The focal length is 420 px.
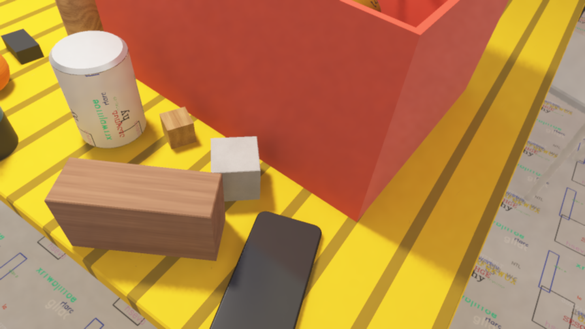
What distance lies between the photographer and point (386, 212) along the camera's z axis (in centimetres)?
44.9

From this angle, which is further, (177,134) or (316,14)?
(177,134)

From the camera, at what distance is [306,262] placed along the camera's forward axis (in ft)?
1.293

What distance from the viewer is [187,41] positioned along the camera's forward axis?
1.444 ft

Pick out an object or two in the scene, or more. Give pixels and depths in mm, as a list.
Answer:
- cube [177,127]: 467 mm
- can [99,87]: 414 mm
- block [139,208]: 342 mm

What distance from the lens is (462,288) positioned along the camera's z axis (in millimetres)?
397

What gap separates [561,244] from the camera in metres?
1.518

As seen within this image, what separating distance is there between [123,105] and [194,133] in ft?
0.272

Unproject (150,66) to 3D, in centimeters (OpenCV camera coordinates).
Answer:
(-17.7, -12.1, 52.1)

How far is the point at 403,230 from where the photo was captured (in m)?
0.436

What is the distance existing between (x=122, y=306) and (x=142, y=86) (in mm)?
927

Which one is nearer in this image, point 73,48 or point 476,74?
point 73,48

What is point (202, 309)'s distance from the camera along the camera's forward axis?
36.6cm

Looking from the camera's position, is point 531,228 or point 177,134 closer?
point 177,134

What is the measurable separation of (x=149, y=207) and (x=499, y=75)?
1.795 feet

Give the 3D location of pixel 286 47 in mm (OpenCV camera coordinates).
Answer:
(-5, -99, 355)

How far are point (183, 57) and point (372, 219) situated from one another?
0.271 m

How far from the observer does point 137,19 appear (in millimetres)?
477
